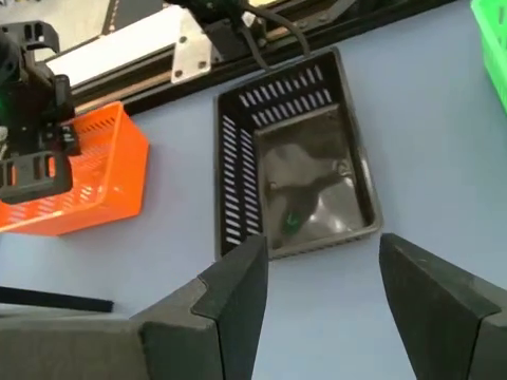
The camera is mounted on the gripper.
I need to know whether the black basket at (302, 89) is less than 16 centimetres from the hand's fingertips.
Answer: No.
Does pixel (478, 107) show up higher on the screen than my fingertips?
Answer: Yes.
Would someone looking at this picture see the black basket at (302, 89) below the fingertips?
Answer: No.
